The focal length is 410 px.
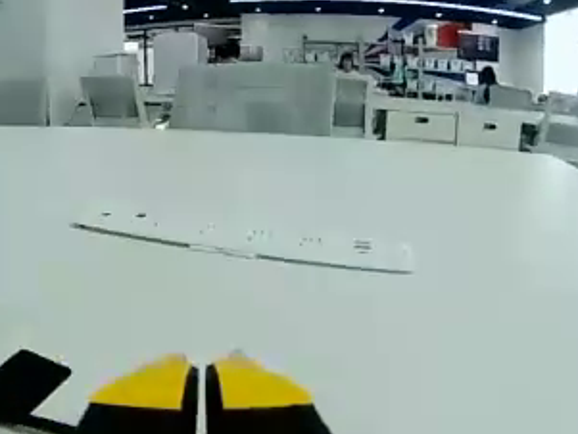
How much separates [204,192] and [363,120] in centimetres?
169.9

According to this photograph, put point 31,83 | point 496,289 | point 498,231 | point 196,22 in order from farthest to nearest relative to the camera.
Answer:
point 196,22 → point 31,83 → point 498,231 → point 496,289

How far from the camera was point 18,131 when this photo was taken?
2.953ft

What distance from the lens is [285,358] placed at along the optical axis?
0.19 m

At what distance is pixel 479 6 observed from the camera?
16.139 feet

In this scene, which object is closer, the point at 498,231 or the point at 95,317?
the point at 95,317

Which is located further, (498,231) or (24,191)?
(24,191)

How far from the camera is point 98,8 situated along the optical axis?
8.556 feet

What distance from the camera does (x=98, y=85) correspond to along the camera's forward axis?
7.186ft

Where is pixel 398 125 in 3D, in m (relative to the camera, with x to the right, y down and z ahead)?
(0.587, -0.456, 2.038)

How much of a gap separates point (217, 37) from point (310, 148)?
4529 mm

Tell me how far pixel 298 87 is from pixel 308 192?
0.54 metres

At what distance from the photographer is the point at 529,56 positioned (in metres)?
5.11

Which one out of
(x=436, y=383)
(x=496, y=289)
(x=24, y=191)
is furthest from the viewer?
(x=24, y=191)

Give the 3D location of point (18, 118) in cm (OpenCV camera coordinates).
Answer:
(-188.9, -67.3, 232.2)

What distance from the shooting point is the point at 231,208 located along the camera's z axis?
0.40m

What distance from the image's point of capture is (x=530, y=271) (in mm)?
281

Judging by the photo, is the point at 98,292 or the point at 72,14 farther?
the point at 72,14

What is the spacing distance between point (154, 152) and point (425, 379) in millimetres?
587

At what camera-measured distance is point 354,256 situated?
1.004ft

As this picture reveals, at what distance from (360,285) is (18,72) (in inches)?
114.99

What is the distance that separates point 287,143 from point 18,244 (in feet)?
1.89

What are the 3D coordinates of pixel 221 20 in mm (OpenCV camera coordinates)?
(-768, -2458, 4588)
